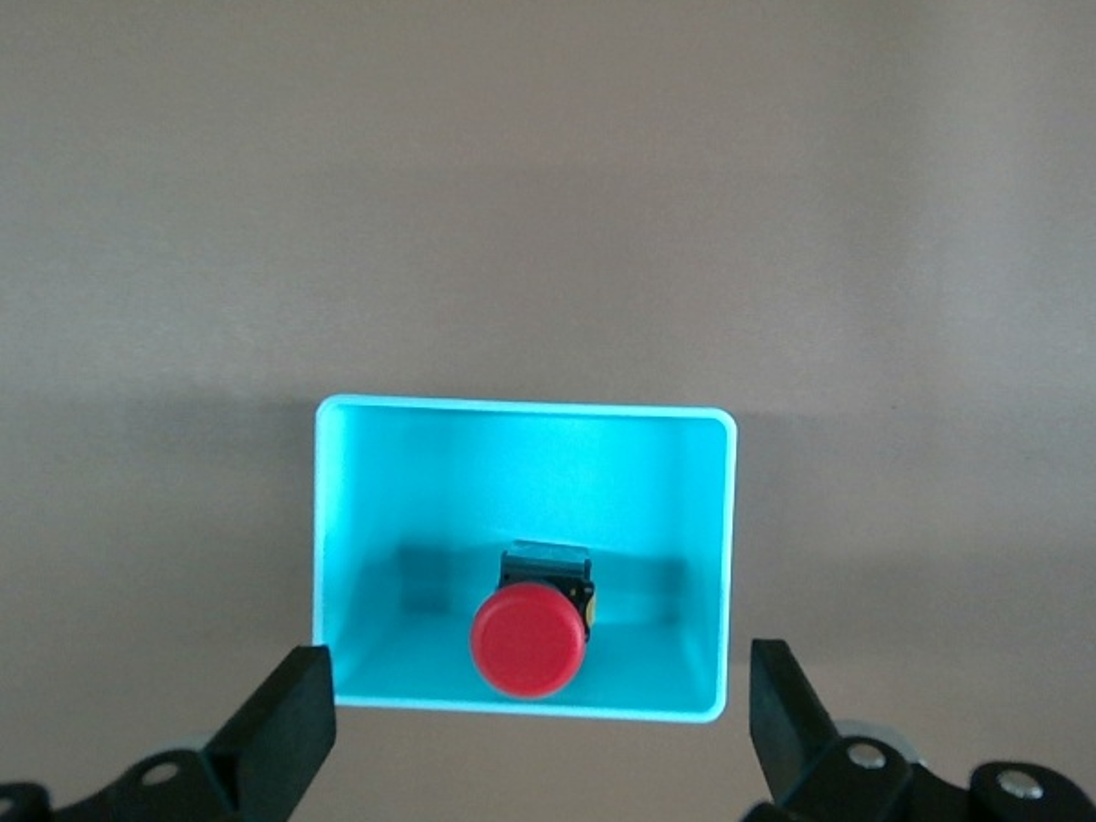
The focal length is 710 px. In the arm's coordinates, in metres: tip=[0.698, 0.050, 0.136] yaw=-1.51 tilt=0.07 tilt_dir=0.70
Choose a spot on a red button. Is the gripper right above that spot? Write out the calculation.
Red button: pixel (532, 638)
Where the gripper would land: (580, 521)
Offset right in the image ≈ -0.012 m
Offset up in the image ≈ -0.020 m
Image right, in the arm's axes = (cos(yaw), sin(yaw)) = (cos(-1.51), sin(-1.51)) = (0.061, -0.998)
Image up, in the arm's axes = (-sin(yaw), cos(yaw)) = (0.998, 0.061)
Move = offset right · image right + offset up · image up = -0.012 · (0.061, -0.998) + (-0.020) · (0.998, 0.061) = (-0.021, 0.011) m
New position = tip + move = (0.698, 0.050) + (-0.021, 0.011) = (0.677, 0.061) m
Length of the move = √((-0.021)² + 0.011²) = 0.024 m
Lined up (within 0.02 m)? 0.024 ≥ 0.02, so no
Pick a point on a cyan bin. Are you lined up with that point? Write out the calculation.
Cyan bin: pixel (342, 548)
Where the gripper would land: (580, 521)
Offset right in the image ≈ -0.083 m
Offset up in the image ≈ 0.004 m
Image right, in the arm's axes = (cos(yaw), sin(yaw)) = (cos(-1.51), sin(-1.51)) = (0.061, -0.998)
Image up, in the arm's axes = (-sin(yaw), cos(yaw)) = (0.998, 0.061)
Move = offset right · image right + offset up · image up = -0.083 · (0.061, -0.998) + 0.004 · (0.998, 0.061) = (-0.001, 0.083) m
New position = tip + move = (0.698, 0.050) + (-0.001, 0.083) = (0.697, 0.133) m
Length of the move = √((-0.001)² + 0.083²) = 0.083 m
Lined up (within 0.02 m)? 0.083 ≥ 0.02, so no
